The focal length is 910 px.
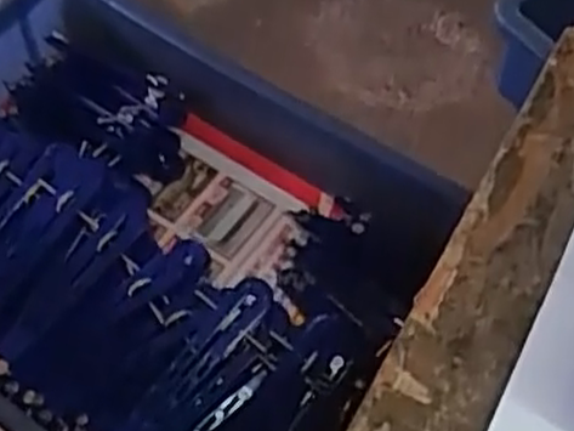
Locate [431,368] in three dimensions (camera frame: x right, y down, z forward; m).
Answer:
(0.059, 0.063, 0.380)

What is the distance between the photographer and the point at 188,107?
66.6cm

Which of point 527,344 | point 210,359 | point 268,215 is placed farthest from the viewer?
point 268,215

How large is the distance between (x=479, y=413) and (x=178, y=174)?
0.342m

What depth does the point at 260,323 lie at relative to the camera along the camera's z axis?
0.480 metres

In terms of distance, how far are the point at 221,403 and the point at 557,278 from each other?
0.603 ft

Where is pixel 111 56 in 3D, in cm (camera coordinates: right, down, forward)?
(-13.3, -12.0, 67.8)

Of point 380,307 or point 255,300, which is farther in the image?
point 380,307

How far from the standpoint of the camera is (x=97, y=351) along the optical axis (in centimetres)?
49.8

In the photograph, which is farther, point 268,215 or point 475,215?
point 268,215

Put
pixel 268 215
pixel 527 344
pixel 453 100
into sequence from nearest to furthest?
pixel 527 344, pixel 268 215, pixel 453 100

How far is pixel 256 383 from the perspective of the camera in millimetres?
481

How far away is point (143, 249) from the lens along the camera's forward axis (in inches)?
20.16

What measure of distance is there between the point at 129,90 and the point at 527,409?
1.322 feet

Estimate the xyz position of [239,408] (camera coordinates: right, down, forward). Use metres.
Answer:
(-0.025, 0.102, 0.479)

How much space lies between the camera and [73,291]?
0.513 meters

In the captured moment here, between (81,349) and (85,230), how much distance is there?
2.70 inches

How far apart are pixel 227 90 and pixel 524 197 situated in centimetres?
25.9

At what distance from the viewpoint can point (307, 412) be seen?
47.1cm

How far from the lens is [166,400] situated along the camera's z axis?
474mm

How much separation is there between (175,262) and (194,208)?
0.132 m

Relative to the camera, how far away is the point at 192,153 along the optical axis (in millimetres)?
669
